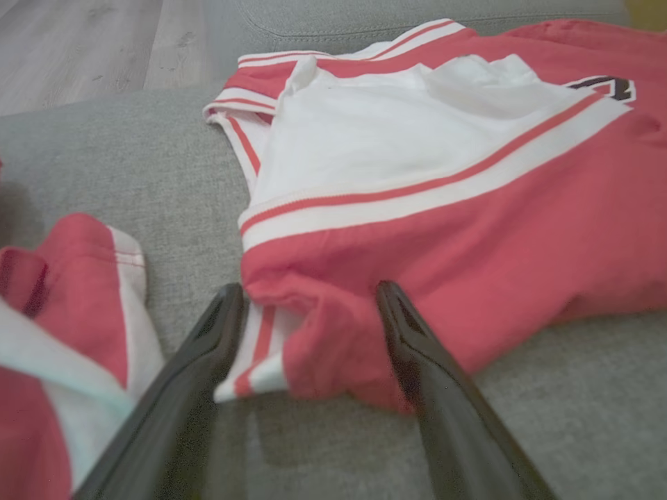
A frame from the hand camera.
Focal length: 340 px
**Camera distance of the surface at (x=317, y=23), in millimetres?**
Its depth is about 367 millimetres.

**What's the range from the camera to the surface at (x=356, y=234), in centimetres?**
10.1 centimetres.

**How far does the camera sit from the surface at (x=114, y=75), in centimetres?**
Depth: 98.1 centimetres.

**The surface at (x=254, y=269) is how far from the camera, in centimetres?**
Roughly 9.5 centimetres.

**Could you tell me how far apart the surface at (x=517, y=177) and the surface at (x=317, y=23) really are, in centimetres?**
It's about 34.1 centimetres.

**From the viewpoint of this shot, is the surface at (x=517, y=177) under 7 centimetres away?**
no

